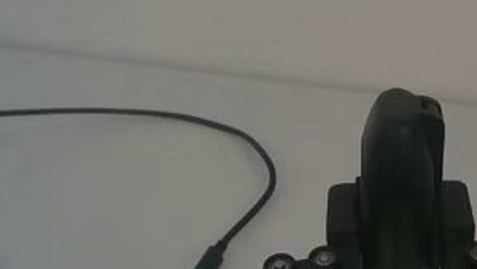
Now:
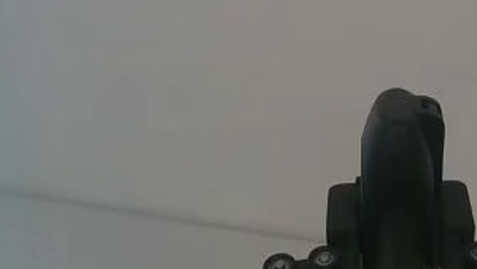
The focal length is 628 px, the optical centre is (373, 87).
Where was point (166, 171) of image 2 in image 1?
out of view
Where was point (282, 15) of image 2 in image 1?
out of view
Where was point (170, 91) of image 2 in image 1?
out of view
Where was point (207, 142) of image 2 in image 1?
out of view
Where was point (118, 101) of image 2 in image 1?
out of view
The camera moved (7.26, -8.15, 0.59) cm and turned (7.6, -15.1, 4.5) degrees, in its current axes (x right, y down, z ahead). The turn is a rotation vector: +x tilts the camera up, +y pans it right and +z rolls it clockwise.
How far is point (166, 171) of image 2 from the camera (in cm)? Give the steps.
Match in image 1: out of view, so can't triangulate
Depth ≈ 69.2 cm
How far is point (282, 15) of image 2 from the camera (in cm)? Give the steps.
Match in image 1: out of view, so can't triangulate
Depth ≈ 54.9 cm
